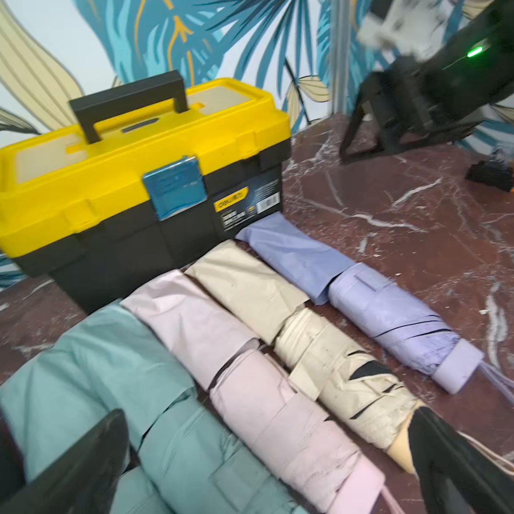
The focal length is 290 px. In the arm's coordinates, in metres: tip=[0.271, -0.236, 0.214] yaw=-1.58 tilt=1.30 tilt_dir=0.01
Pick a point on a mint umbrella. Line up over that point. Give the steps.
Mint umbrella: pixel (196, 454)
Going straight down, the gripper lands: below the image
Error right in the image ~ -0.072 m
Error up in the image ~ 0.034 m
Image right, in the arm's axes = (cos(yaw), sin(yaw)) = (cos(-1.58), sin(-1.58)) = (-0.009, -1.000)
Image up, in the arm's axes = (-sin(yaw), cos(yaw)) = (1.000, -0.009)
Move = error right * image right + error up * image up = -0.072 * (-0.009, -1.000) + 0.034 * (1.000, -0.009) = (0.035, 0.072) m
Target = tip + move = (0.271, -0.236) + (0.035, 0.072) = (0.306, -0.164) m
Distance to move = sqrt(0.035**2 + 0.072**2) = 0.080 m
Already lined up (within 0.02 m)? 0.080 >= 0.02, so no
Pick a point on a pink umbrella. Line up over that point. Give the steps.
Pink umbrella: pixel (286, 427)
Going straight down, the gripper lands: below the image
Error right in the image ~ 0.003 m
Error up in the image ~ 0.052 m
Image right, in the arm's axes = (cos(yaw), sin(yaw)) = (cos(-1.58), sin(-1.58)) = (-0.009, -1.000)
Image up, in the arm's axes = (-sin(yaw), cos(yaw)) = (1.000, -0.009)
Move = error right * image right + error up * image up = 0.003 * (-0.009, -1.000) + 0.052 * (1.000, -0.009) = (0.052, -0.003) m
Target = tip + move = (0.271, -0.236) + (0.052, -0.003) = (0.323, -0.239) m
Distance to move = sqrt(0.052**2 + (-0.003)**2) = 0.052 m
Already lined up (within 0.02 m)? 0.052 >= 0.02, so no
